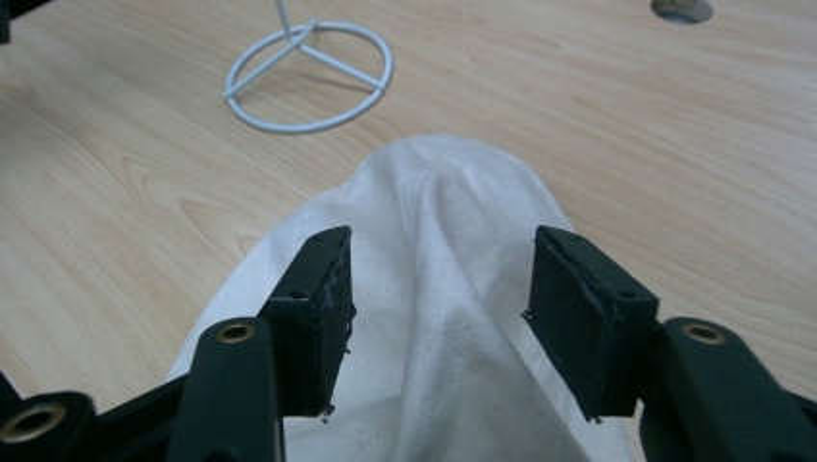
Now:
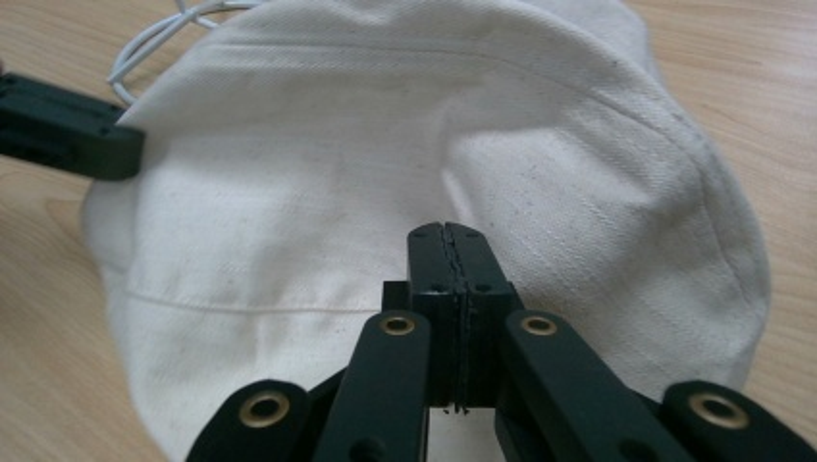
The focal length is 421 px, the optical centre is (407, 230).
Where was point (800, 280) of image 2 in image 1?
[809, 334]
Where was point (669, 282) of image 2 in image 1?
hidden
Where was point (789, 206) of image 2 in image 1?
[811, 267]
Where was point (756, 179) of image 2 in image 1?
[785, 239]
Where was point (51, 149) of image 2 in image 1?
moved
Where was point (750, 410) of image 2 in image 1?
on the gripper
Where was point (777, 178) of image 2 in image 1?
[806, 239]
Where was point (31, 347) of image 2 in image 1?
[183, 321]
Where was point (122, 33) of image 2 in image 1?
[230, 48]
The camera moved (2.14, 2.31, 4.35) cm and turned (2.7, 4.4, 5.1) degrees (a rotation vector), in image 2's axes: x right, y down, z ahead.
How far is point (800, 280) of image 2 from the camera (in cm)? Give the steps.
In image 1: (809, 334)
Lens distortion: small
With the camera's turn undone = (809, 334) rotated by (-2.7, -4.4, -5.1) degrees = (763, 315)
Shift in x = 763 − 800 = -37 px
Pixels from centre = 763 − 407 = 356 px
Depth = (focal length × move right − pixels from centre × move ahead) / shift = (421 × 2.14 − 356 × 4.35) / (-37) = (900.94 − 1548.6) / (-37) = -647.66 / (-37) = 17.5 cm
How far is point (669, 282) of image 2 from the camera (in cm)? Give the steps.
In image 1: hidden, so can't triangulate
Depth ≈ 10.2 cm
